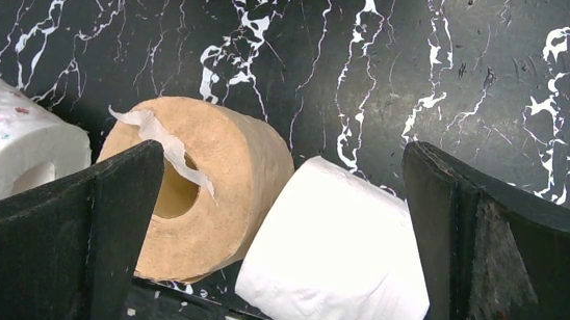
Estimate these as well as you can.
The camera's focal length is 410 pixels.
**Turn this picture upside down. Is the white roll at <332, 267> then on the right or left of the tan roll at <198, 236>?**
left

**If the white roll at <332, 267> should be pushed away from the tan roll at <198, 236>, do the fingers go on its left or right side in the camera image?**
left

